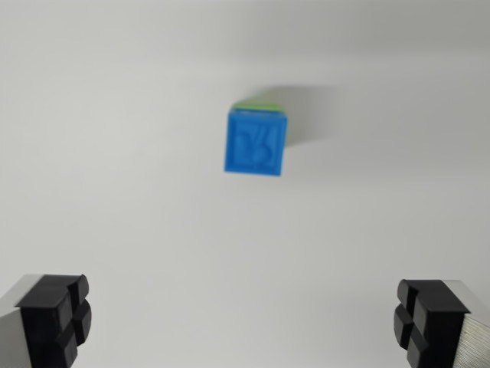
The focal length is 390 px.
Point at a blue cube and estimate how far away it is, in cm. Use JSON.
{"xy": [256, 130], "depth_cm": 35.1}
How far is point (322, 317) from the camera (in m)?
0.525
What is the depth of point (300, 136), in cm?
45.5
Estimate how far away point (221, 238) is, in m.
0.494
